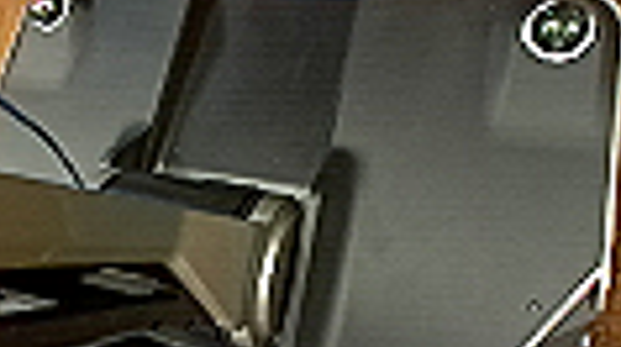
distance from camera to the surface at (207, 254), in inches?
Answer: About 11.5 in
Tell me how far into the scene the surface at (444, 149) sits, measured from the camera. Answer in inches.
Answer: About 16.2 in
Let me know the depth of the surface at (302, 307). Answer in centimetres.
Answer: About 37.7 cm
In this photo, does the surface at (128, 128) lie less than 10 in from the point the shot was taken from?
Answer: No
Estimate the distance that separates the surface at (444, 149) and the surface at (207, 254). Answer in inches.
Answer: About 8.9 in
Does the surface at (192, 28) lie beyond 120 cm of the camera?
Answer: No
